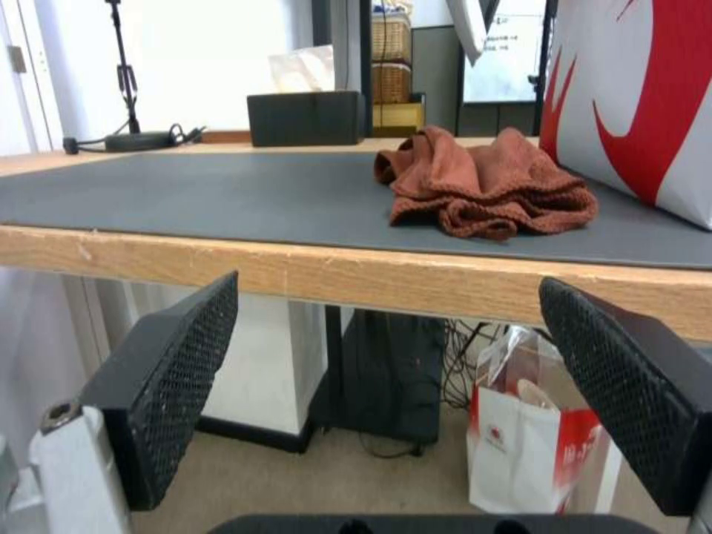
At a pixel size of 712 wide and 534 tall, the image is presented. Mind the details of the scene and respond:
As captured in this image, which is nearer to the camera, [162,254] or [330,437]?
[162,254]

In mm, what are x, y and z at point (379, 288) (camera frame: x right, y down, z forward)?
(12, 9, 195)

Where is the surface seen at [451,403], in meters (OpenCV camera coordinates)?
(0.329, 0.358, 1.269)

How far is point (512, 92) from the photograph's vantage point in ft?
7.23

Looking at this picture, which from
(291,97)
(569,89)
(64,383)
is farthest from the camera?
(64,383)

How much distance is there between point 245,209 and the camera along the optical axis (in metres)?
0.29

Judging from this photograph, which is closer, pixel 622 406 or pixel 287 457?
pixel 622 406

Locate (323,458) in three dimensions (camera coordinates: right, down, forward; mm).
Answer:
(-107, 451, 1130)

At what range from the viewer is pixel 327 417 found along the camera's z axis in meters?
1.19

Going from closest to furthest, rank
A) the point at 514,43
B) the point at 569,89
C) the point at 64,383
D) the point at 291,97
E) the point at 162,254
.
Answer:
the point at 162,254 → the point at 569,89 → the point at 291,97 → the point at 64,383 → the point at 514,43

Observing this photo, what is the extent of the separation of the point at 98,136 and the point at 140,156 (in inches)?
20.87

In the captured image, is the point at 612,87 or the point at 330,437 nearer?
the point at 612,87

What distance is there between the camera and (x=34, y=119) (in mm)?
902

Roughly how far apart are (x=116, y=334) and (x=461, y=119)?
216.5cm

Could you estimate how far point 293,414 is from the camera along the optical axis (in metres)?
1.15

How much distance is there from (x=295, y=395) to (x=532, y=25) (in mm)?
2054

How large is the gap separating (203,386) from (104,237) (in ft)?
0.68

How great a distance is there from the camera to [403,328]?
1564 millimetres

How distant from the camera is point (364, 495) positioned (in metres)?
1.02

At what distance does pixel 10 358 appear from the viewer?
908 millimetres

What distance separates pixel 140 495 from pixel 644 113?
32.6cm

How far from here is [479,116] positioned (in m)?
2.40

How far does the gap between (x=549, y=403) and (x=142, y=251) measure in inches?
41.42
